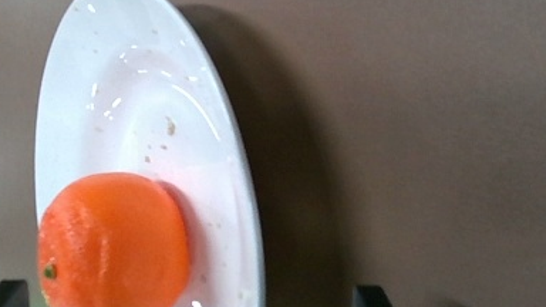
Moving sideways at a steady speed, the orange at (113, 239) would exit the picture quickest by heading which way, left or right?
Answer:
left
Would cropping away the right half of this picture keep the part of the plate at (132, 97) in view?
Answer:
yes
